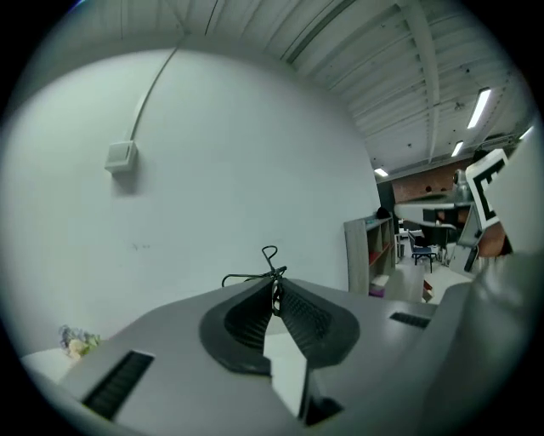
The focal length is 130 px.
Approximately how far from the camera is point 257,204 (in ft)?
1.484

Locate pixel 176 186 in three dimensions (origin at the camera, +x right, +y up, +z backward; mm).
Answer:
(-286, 91, -323)

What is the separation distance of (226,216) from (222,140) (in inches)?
10.94

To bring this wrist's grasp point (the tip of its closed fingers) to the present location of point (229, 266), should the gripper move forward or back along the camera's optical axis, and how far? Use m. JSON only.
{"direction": "forward", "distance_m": 0.267}

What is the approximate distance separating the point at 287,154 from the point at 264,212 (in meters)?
0.304

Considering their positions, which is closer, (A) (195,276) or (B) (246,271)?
(A) (195,276)

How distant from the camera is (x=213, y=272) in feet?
1.149

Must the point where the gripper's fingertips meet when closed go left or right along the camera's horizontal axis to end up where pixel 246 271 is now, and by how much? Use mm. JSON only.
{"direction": "left", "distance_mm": 93}

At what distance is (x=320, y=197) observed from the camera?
63.3cm

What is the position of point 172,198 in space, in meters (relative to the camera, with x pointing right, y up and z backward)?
(-0.289, 0.054, -0.316)

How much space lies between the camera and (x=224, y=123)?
0.416 meters

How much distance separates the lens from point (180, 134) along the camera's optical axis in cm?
33.3

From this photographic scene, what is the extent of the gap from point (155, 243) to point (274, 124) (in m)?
0.667

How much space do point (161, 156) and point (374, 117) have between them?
2.712 m

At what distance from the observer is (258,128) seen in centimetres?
49.3

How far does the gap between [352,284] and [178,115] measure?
3.889 feet

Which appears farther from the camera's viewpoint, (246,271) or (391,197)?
(391,197)

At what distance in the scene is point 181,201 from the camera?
1.076ft

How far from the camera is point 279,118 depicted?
562 mm

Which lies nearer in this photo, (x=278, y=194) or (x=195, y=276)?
(x=195, y=276)

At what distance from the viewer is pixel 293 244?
511 millimetres

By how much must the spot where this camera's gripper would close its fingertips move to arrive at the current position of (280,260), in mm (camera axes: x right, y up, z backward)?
(23, -108, -362)

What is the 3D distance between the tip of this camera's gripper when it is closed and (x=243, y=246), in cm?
31.9

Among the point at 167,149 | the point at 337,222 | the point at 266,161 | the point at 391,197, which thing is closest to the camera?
the point at 167,149

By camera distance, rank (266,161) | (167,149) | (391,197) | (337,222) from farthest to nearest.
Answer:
(391,197)
(337,222)
(266,161)
(167,149)

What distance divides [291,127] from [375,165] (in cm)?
430.7

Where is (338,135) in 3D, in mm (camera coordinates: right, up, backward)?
(536, 664, -871)
